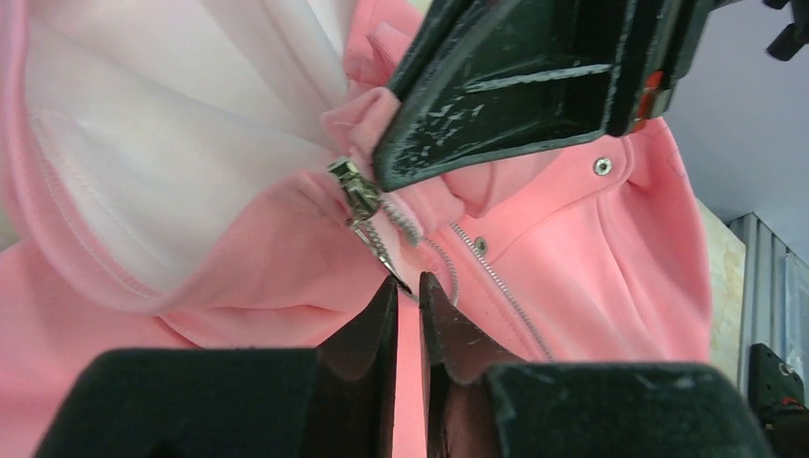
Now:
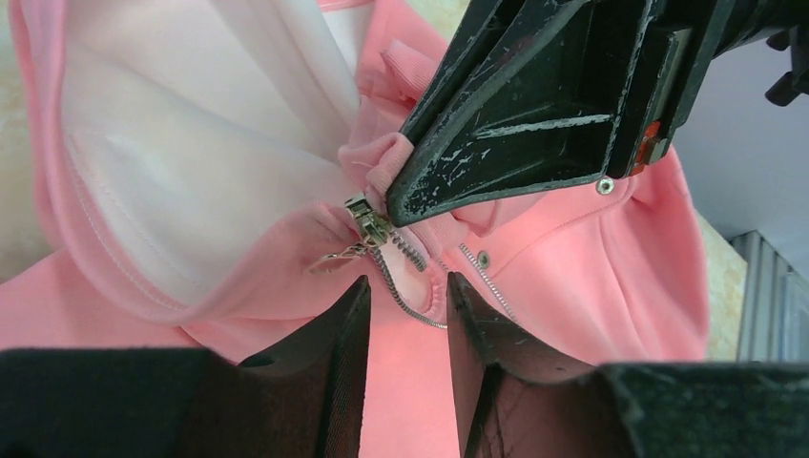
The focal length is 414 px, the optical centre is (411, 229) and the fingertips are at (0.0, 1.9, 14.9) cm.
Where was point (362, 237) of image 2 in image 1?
[349, 208]
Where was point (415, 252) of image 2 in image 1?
[407, 222]
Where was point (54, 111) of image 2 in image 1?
[12, 88]
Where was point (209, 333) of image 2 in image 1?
[190, 324]
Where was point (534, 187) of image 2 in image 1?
[531, 147]
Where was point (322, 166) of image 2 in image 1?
[309, 149]
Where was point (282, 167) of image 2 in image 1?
[267, 151]
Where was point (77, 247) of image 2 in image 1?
[45, 236]
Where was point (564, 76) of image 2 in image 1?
[557, 26]
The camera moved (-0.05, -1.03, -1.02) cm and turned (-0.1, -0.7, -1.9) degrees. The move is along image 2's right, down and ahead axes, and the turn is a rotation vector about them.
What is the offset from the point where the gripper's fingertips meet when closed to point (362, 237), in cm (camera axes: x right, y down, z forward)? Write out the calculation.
Same point in image 1: (349, 208)
Lens distortion: small
With the camera's turn undone = (349, 208) rotated by (0.1, 0.7, 1.9) degrees = (355, 205)
Shift in y = 205 - 237 = -32 px
Pixels from centre = 205 - 229 = -24 px
Depth = (focal length × move down - pixels from centre × move ahead) / shift = (414 × (-1.03) - (-24) × (-1.02)) / (-32) = (-426.42 - 24.48) / (-32) = -450.9 / (-32) = 14.1 cm
Right of the camera = (x - centre x) × depth / focal length = (362 - 411) × 14.1 / 414 = -1.7 cm
Down from the camera = (y - centre y) × depth / focal length = (237 - 229) × 14.1 / 414 = 0.3 cm
From the fingertips = (right, down, depth) - fingertips = (-1.7, 0.3, 14.1) - (0.0, 1.9, 14.9) = (-1.7, -1.6, -0.8) cm
Is that point where the fingertips would close? maybe
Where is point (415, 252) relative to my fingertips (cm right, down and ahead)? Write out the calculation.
Same point in image 1: (407, 222)
Lens distortion: small
With the camera's turn undone = (407, 222) rotated by (0.1, 0.7, 1.9) degrees = (412, 221)
Shift in y = 221 - 252 = -31 px
Pixels from centre = 221 - 229 = -8 px
Depth = (focal length × move down - pixels from centre × move ahead) / shift = (414 × (-1.03) - (-8) × (-1.02)) / (-31) = (-426.42 - 8.16) / (-31) = -434.58 / (-31) = 14.0 cm
Right of the camera = (x - centre x) × depth / focal length = (415 - 411) × 14.0 / 414 = 0.1 cm
Down from the camera = (y - centre y) × depth / focal length = (252 - 229) × 14.0 / 414 = 0.8 cm
From the fingertips = (right, down, depth) - fingertips = (0.1, 0.8, 14.0) - (0.0, 1.9, 14.9) = (0.1, -1.1, -0.9) cm
Is that point where the fingertips would close? maybe
